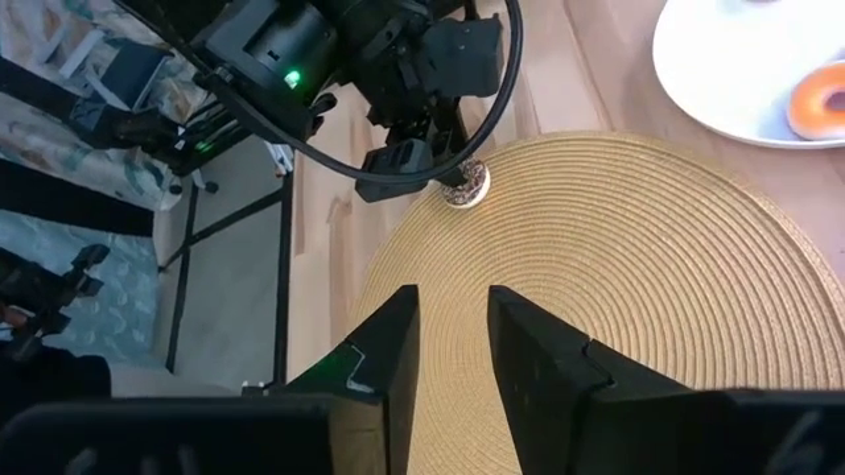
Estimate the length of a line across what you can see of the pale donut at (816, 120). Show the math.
Actual span ≈ 4.3 cm
Edges: (816, 70), (816, 139)
Apparent span = 139 - 70 = 69 px
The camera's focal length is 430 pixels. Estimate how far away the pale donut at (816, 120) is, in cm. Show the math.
Distance = focal length × actual span / apparent span = 430 × 4.3 / 69 = 26.8 cm
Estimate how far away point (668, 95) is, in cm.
33.7
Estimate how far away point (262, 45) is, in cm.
23.1
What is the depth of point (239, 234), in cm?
208.1
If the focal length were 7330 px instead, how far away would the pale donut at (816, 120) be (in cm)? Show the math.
Distance = focal length × actual span / apparent span = 7330 × 4.3 / 69 = 456.8 cm
